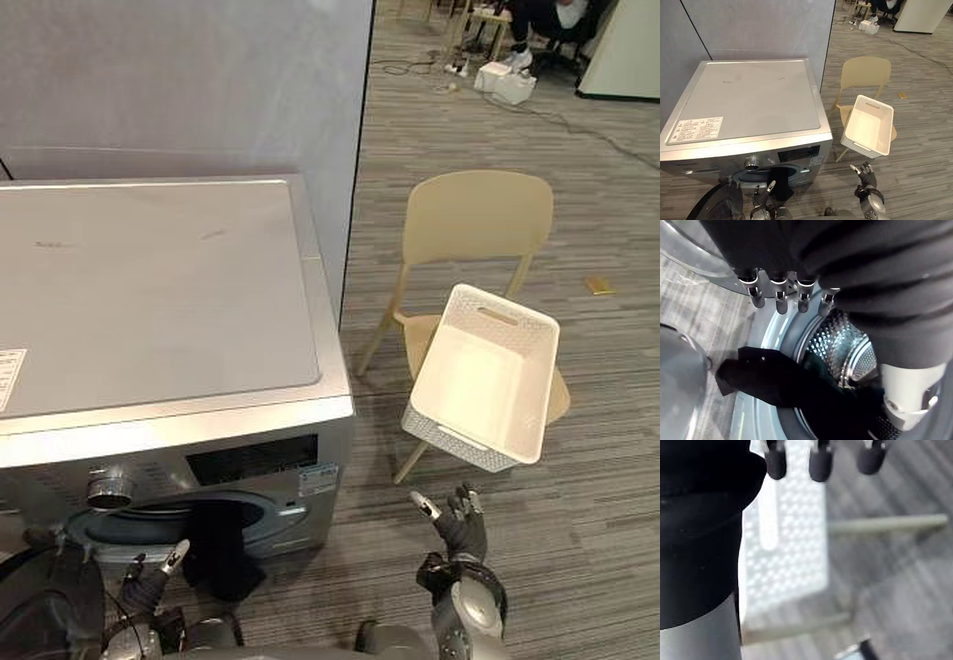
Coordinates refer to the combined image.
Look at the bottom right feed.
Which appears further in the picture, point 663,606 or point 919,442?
point 919,442

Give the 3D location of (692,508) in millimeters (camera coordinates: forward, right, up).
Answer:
(53, -20, 7)

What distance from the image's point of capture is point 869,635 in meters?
0.963

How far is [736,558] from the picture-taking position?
0.069 meters

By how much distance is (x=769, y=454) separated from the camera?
0.492 feet

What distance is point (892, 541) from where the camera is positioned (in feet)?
2.688

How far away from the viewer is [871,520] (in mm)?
528

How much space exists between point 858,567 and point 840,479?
0.877 ft

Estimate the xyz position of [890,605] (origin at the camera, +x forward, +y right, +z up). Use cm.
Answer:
(87.1, 23.1, -14.9)

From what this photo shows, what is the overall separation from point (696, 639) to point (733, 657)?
0.015 m

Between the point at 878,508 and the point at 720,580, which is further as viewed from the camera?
the point at 878,508

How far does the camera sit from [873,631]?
3.097 feet

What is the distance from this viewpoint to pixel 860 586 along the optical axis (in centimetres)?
95.0

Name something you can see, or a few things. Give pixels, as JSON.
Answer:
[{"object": "basket", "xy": [790, 528]}]

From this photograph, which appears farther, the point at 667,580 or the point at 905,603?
the point at 905,603

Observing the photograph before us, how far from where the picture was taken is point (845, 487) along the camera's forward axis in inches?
34.73

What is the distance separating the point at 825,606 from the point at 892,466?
525 millimetres

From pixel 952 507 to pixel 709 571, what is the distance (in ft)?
2.334
